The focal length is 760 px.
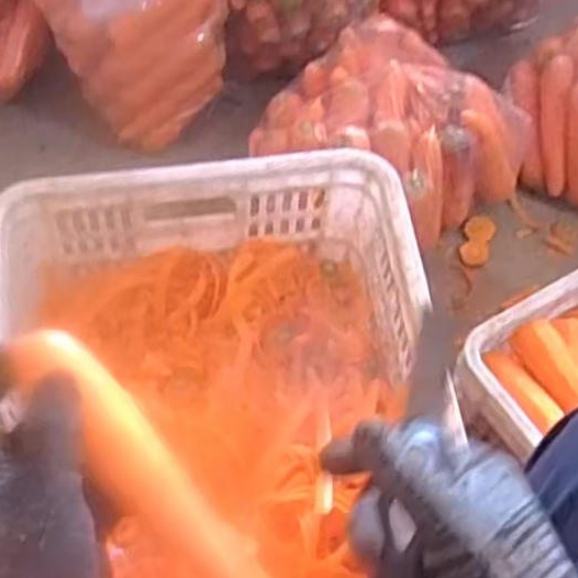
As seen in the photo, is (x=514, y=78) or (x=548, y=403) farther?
(x=514, y=78)

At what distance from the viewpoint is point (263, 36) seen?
1.247 meters

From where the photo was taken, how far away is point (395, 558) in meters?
0.368

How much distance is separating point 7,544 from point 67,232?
0.581 metres

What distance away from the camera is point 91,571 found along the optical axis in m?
0.317

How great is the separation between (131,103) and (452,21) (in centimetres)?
56.4

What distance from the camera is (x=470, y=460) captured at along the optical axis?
15.16 inches

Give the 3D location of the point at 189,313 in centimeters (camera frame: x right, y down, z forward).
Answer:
(-11.2, 2.8, 85.4)

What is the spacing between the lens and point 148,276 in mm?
871

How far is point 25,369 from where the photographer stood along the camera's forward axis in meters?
0.360

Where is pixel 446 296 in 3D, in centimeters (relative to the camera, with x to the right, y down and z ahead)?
(21.6, 1.6, 112.7)

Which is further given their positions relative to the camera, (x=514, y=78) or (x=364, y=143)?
(x=514, y=78)

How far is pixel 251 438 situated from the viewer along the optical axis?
29.93 inches

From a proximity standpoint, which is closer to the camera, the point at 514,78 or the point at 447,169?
the point at 447,169

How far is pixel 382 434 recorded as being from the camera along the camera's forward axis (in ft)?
1.177

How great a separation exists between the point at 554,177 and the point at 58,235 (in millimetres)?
745

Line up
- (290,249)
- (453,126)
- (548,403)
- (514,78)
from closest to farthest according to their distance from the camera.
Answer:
(548,403) → (290,249) → (453,126) → (514,78)

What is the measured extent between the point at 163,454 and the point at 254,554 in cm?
34.6

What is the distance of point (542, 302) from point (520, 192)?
1.590 feet

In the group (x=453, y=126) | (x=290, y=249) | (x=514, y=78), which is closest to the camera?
(x=290, y=249)

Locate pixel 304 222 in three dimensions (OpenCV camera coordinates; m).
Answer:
(0.015, -0.072, 0.903)

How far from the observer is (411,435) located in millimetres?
397

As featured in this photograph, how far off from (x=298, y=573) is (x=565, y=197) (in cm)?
78.8
